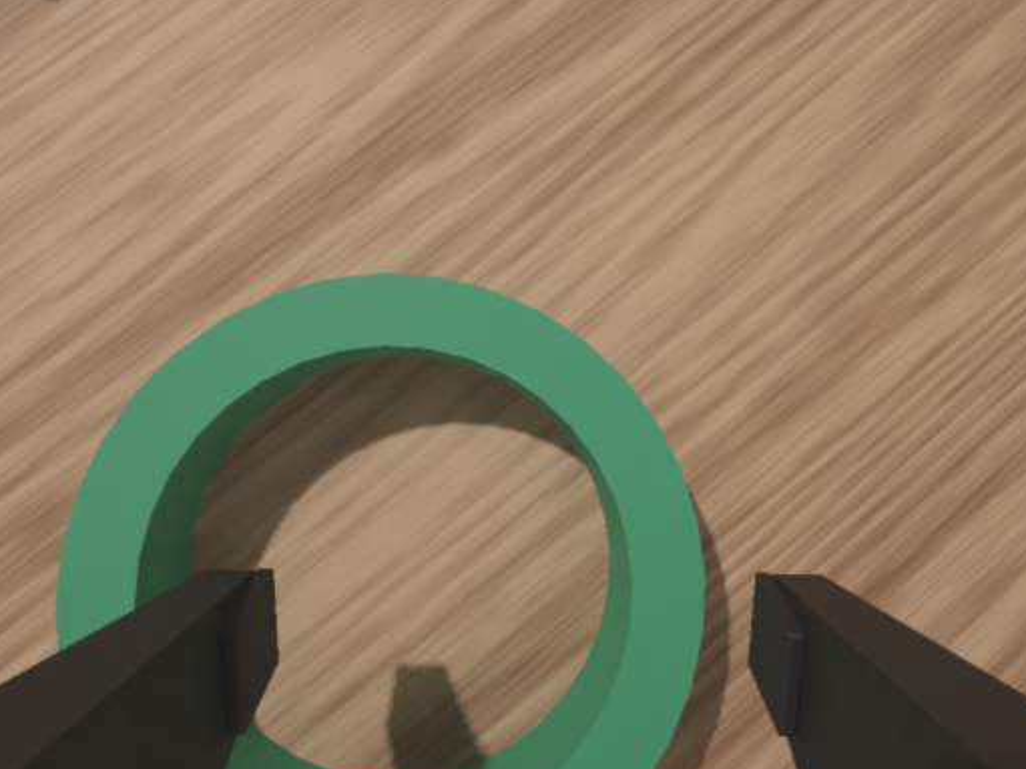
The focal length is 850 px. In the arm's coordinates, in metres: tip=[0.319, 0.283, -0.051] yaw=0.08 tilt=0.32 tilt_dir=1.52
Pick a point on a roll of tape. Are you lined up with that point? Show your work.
Roll of tape: at (276, 356)
Where the gripper would land: (505, 558)
Offset right in the picture ≈ -0.037 m
Offset up in the picture ≈ 0.035 m
Picture right, in the arm's axes = (cos(yaw), sin(yaw)) = (cos(0.08), sin(0.08)) = (0.997, 0.080)
Picture up, in the arm's axes = (-sin(yaw), cos(yaw)) = (-0.080, 0.997)
Move = offset right × picture right + offset up × picture up = -0.037 × (0.997, 0.080) + 0.035 × (-0.080, 0.997) = (-0.040, 0.032) m
Target = tip + move = (0.319, 0.283) + (-0.040, 0.032) = (0.279, 0.315) m
Length of the move = √((-0.040)² + 0.032²) = 0.051 m
Lined up (within 0.02 m)? 0.051 ≥ 0.02, so no
